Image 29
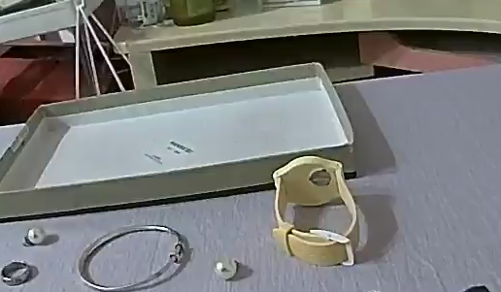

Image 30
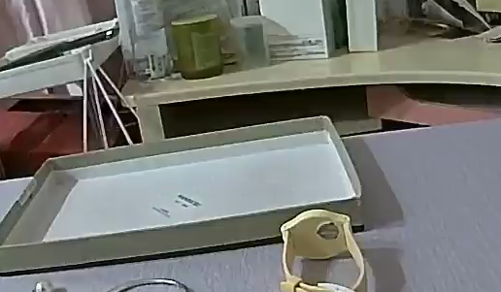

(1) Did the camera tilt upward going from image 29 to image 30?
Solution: yes
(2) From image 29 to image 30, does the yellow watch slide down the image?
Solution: yes
